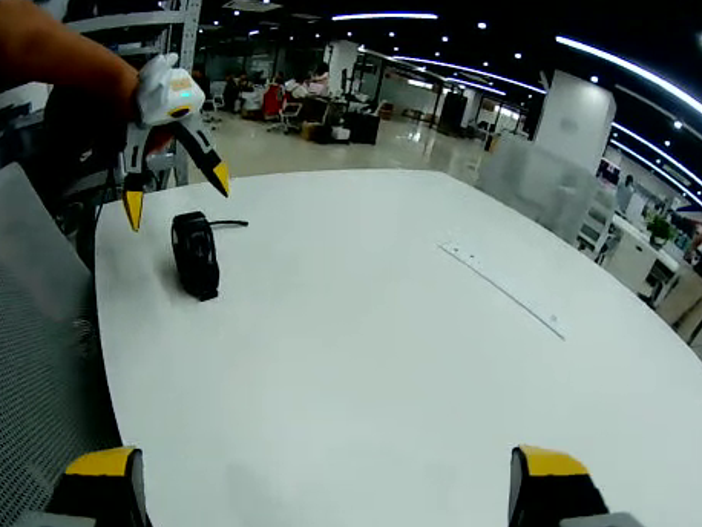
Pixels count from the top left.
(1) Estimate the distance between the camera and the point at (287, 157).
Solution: 364.7 cm.
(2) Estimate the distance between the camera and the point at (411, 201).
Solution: 81.8 cm.
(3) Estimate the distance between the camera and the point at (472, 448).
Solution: 26.1 cm.
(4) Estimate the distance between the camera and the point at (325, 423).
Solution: 26.0 cm.
